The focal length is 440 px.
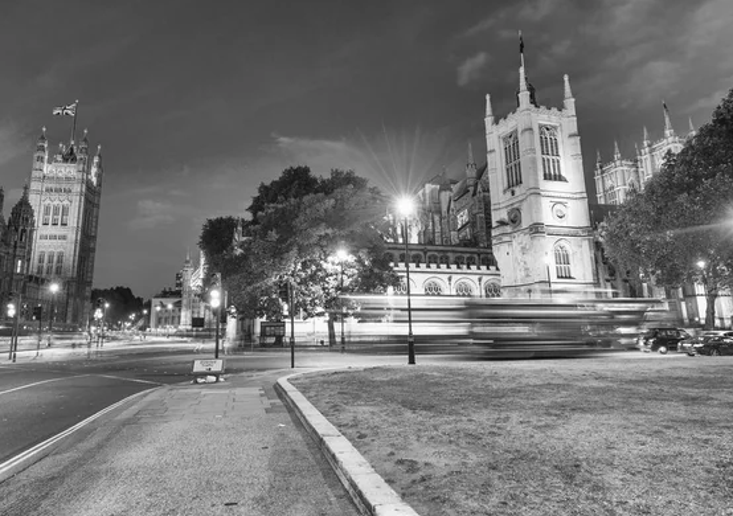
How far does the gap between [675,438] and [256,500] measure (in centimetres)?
506

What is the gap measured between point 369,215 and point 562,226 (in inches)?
1734

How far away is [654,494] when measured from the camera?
365cm

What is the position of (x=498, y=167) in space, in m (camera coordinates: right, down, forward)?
(22.85, -15.74, 77.22)

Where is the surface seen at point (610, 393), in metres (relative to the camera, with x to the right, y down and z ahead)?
(5.15, 2.87, 9.35)

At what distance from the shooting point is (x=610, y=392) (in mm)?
9536

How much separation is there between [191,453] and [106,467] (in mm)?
970

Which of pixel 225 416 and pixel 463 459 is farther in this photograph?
pixel 225 416

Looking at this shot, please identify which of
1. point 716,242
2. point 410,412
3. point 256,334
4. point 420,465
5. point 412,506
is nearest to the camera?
point 412,506

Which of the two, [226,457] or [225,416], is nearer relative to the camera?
[226,457]

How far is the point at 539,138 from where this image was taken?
72.5 m

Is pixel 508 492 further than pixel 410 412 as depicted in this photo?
No

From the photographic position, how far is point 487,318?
23.0 m

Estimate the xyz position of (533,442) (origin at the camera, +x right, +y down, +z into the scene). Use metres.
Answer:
(2.07, 2.29, 5.44)

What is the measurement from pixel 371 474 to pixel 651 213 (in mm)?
42769

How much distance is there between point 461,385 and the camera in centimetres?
1126

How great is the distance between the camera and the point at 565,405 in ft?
26.3

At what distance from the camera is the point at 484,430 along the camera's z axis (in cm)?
620

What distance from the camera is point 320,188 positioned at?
133 feet

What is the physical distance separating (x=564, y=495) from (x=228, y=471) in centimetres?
345

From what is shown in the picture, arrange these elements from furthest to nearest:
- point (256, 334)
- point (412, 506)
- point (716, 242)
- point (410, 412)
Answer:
point (256, 334)
point (716, 242)
point (410, 412)
point (412, 506)

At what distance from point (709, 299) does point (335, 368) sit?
41.1 m

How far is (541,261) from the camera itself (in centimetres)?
6588
